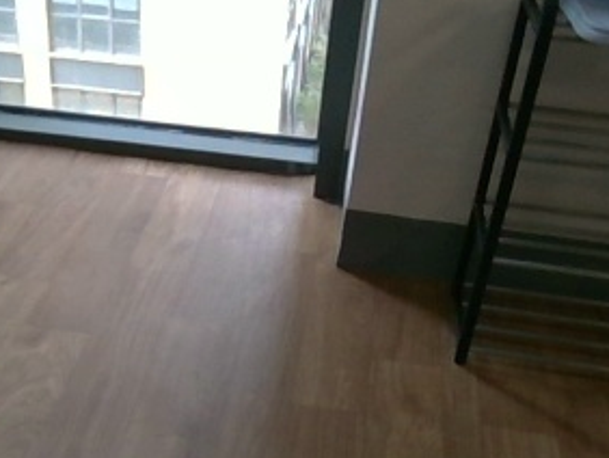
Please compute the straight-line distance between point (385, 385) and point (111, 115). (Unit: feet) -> 3.1
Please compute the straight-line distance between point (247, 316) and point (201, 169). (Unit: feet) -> 1.5
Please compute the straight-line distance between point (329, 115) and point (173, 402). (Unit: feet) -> 1.9
